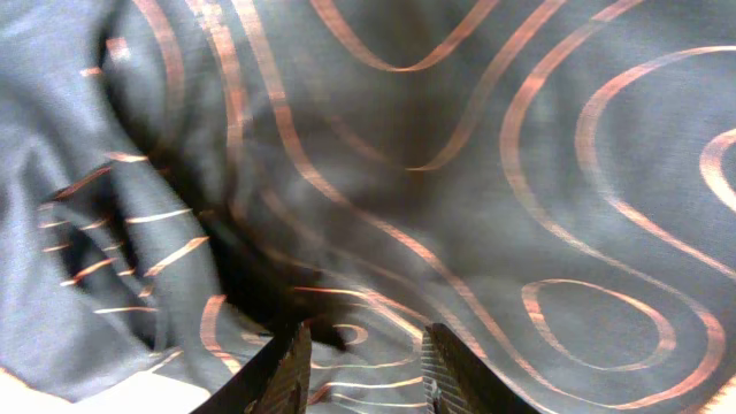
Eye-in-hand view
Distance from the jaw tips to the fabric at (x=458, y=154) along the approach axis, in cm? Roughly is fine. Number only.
3
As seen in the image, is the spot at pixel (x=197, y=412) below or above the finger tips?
below
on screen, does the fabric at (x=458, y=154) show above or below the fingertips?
above
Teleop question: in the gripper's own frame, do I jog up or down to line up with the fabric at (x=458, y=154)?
up
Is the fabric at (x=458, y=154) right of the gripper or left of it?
right
